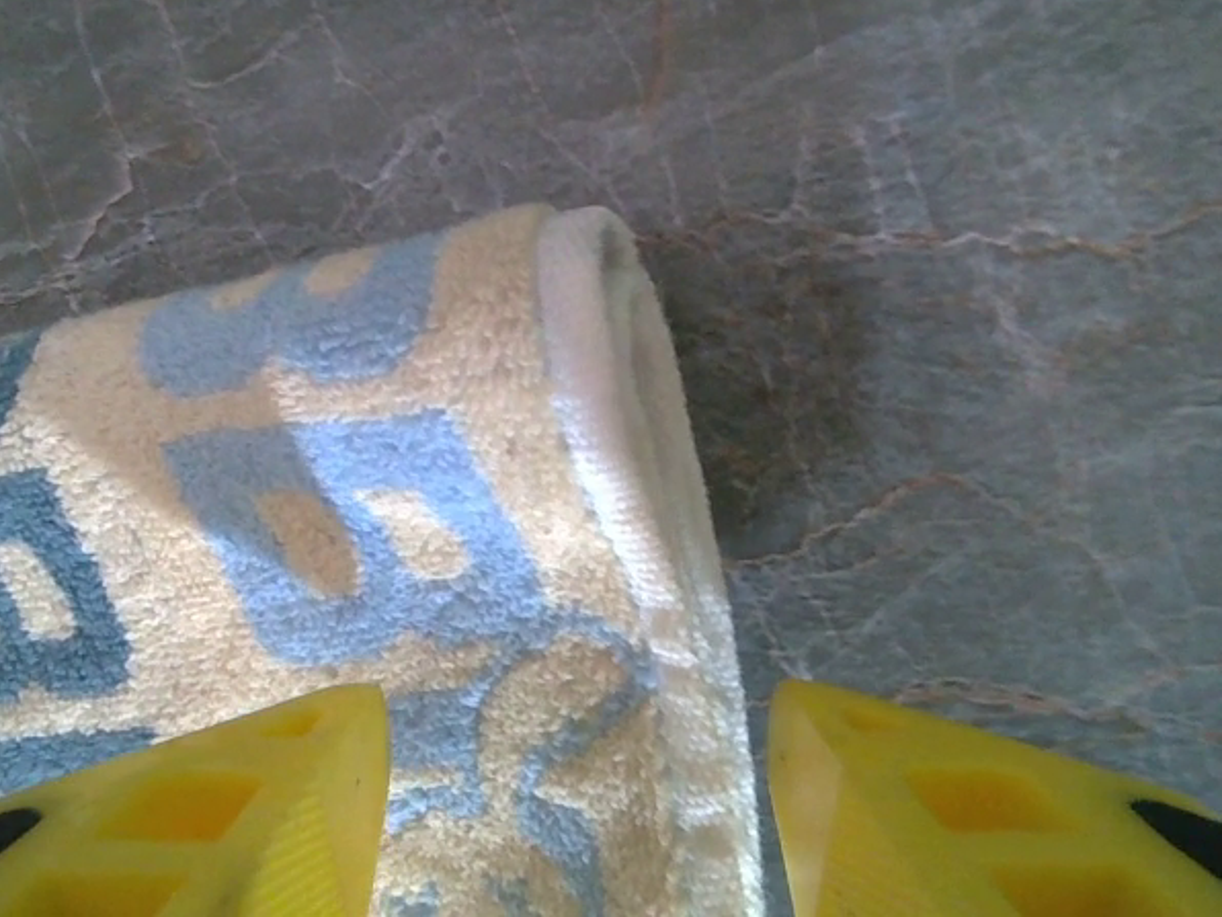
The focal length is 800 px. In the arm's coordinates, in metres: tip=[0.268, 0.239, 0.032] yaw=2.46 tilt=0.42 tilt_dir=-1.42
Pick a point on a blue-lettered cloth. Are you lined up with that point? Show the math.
Blue-lettered cloth: at (279, 528)
Where the gripper would land: (579, 715)
Offset right in the picture ~ -0.037 m
Offset up in the picture ~ 0.022 m
Picture right, in the arm's axes = (cos(yaw), sin(yaw)) = (cos(2.46), sin(2.46)) = (-0.777, 0.630)
Picture up, in the arm's axes = (-sin(yaw), cos(yaw)) = (-0.630, -0.777)
Move = offset right * picture right + offset up * picture up = -0.037 * (-0.777, 0.630) + 0.022 * (-0.630, -0.777) = (0.015, -0.040) m
Goal = tip + move = (0.268, 0.239) + (0.015, -0.040) = (0.283, 0.199) m
Distance to move = sqrt(0.015**2 + (-0.040)**2) = 0.043 m
Lined up (within 0.02 m)? 0.043 >= 0.02, so no
